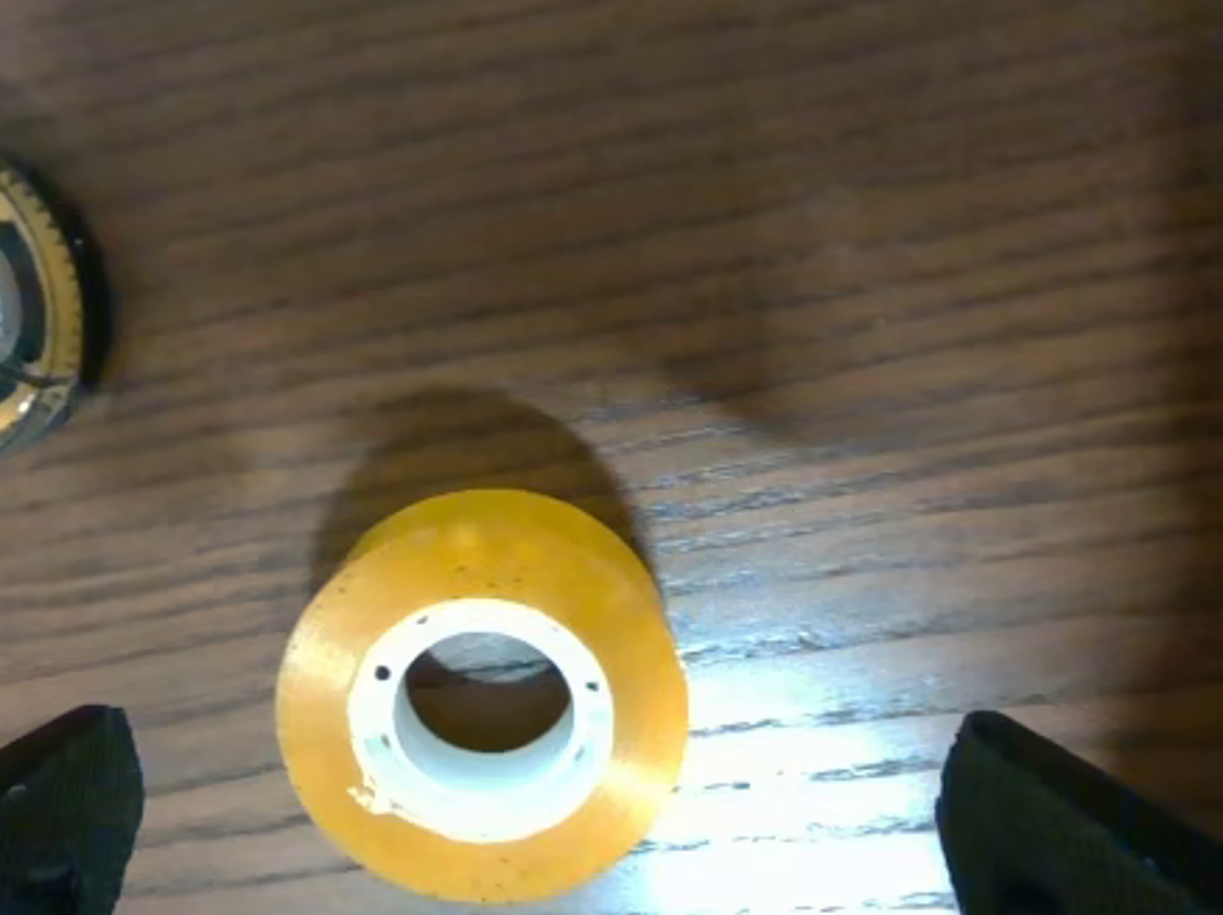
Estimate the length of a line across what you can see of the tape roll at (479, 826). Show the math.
Physical size ≈ 5.5 cm
Opposite edges: (286, 765), (671, 637)
Apparent size = √((671 − 286)² + (765 − 637)²) = 406 px
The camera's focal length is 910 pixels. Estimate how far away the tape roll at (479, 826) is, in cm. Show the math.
Distance = focal length × physical size / apparent size = 910 × 5.5 / 406 = 12.3 cm
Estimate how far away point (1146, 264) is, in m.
0.125
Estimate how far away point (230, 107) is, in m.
0.124
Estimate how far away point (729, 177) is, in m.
0.124
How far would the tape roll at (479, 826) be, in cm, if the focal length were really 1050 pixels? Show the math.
Distance = focal length × physical size / apparent size = 1050 × 5.5 / 406 = 14.2 cm
